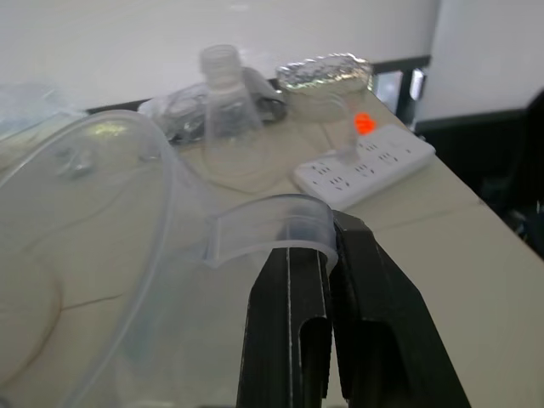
(1) quick check: the surface at (x=291, y=118) or the surface at (x=244, y=248) closer to cam?
Solution: The surface at (x=244, y=248).
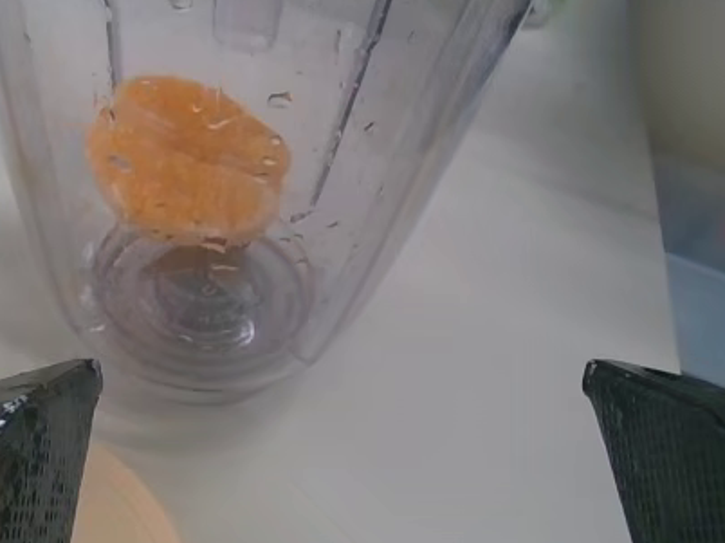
(2) quick check: the surface at (x=651, y=316) or the surface at (x=53, y=441) closer to cam?
Solution: The surface at (x=53, y=441).
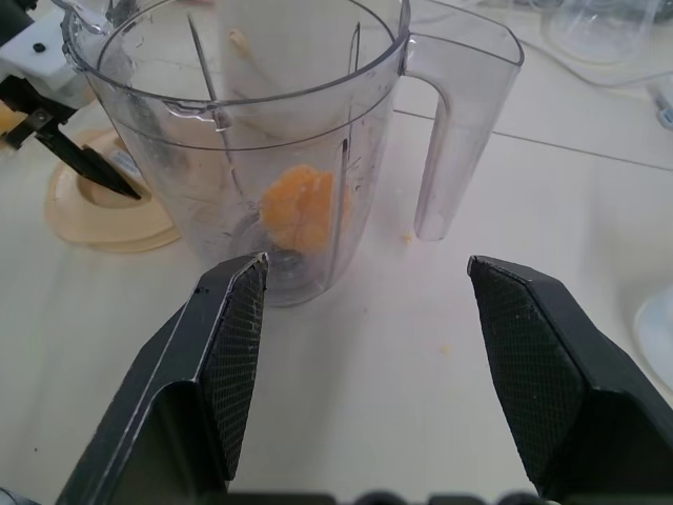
(3) quick check: the surface at (x=368, y=307) or the surface at (x=517, y=306) closer to cam?
Solution: The surface at (x=517, y=306).
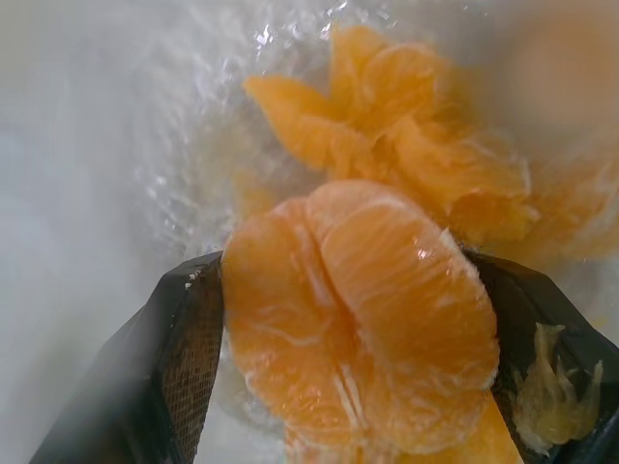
(4) quick check: the surface at (x=259, y=25) or the surface at (x=580, y=193) closer to cam?
Solution: The surface at (x=580, y=193).
